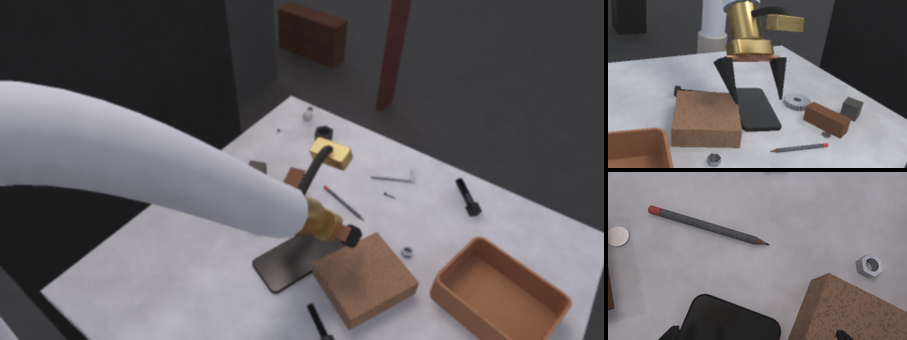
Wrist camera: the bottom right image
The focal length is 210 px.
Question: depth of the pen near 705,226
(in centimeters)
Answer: 19.0 cm, roughly.

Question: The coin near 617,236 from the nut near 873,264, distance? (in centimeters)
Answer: I'd say 23.5 cm.

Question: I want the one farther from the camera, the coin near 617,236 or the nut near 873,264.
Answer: The nut is the farther one.

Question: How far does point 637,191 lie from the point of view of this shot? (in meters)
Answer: 0.195 m.

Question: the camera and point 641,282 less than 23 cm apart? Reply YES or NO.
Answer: YES

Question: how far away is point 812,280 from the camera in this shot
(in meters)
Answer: The depth is 0.194 m.

